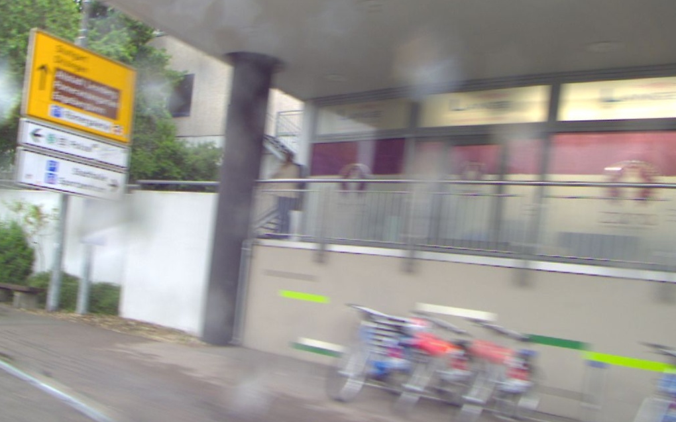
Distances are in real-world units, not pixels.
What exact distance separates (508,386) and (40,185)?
9.25 m

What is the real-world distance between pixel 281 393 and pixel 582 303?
389 cm

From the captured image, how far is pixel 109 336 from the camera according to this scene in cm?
1090

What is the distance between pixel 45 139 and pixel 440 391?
8.76 metres

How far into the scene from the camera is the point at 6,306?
1444 centimetres

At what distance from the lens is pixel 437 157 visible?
40.0 feet

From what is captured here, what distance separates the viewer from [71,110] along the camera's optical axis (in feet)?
41.3

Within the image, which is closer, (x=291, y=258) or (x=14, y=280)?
(x=291, y=258)

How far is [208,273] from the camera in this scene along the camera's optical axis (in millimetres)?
11707

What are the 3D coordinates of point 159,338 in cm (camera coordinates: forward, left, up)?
(1136, 321, -219)

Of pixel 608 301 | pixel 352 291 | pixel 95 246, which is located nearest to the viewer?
pixel 608 301

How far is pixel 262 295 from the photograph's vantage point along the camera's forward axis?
36.9 feet

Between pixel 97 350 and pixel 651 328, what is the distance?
24.3 feet

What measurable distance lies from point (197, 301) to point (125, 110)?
4435mm

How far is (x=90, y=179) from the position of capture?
12981 mm

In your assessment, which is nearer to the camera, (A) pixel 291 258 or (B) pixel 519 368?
(B) pixel 519 368

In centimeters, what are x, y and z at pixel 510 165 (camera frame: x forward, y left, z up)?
(1138, -284, 71)

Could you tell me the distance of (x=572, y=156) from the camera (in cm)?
1092

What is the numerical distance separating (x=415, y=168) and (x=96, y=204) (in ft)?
21.2

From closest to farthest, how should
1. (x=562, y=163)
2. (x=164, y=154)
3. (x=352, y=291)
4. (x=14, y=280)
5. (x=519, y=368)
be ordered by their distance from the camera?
(x=519, y=368), (x=352, y=291), (x=562, y=163), (x=14, y=280), (x=164, y=154)

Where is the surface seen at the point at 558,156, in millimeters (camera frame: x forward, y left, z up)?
(11029, -3488, 813)

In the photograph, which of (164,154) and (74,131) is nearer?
(74,131)

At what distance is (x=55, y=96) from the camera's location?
40.4 ft
